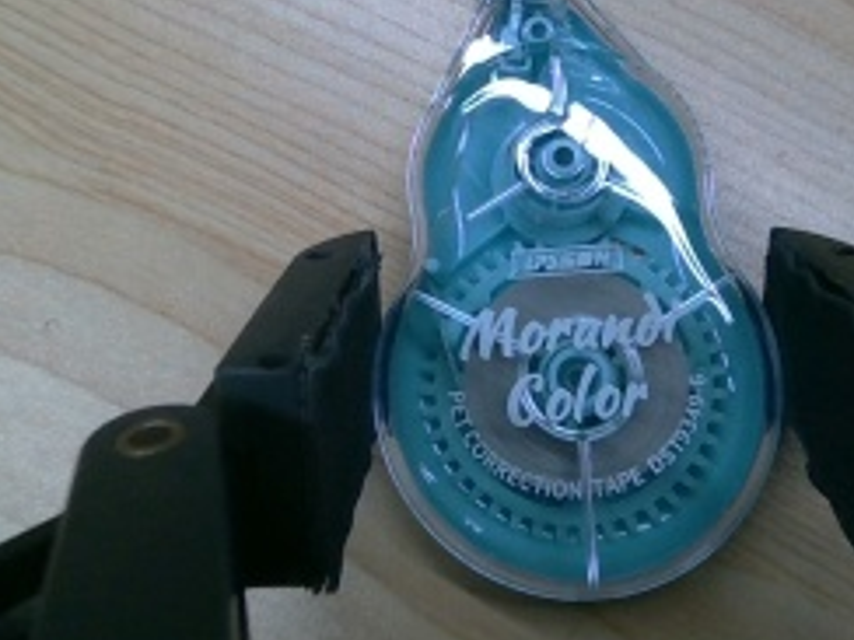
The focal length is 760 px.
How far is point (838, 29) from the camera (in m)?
0.121
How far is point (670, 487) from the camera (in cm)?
9.5
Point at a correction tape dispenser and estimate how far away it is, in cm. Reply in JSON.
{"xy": [582, 379], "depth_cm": 9.2}
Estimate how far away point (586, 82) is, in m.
0.091
